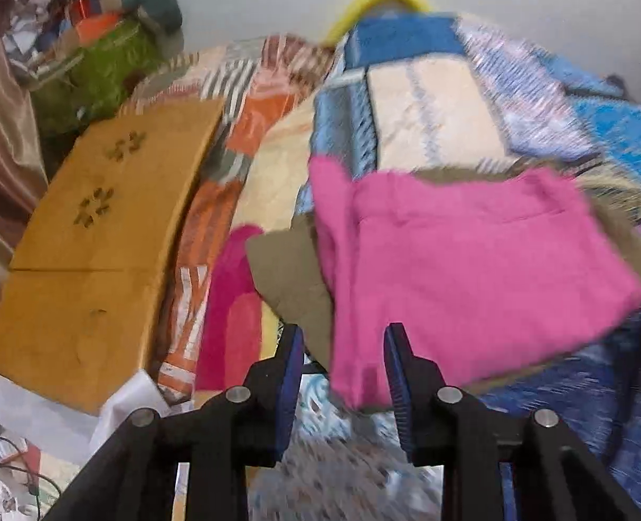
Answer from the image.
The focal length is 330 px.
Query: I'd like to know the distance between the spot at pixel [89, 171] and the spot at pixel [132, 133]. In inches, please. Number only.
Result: 4.1
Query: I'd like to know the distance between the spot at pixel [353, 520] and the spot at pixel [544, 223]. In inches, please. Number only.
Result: 9.8
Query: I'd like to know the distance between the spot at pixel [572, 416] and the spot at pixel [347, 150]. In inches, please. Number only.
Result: 13.5
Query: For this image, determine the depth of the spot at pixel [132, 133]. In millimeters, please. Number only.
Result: 475
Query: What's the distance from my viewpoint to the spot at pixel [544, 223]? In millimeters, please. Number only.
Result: 215
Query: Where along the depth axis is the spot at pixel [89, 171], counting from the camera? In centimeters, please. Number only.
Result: 43.1
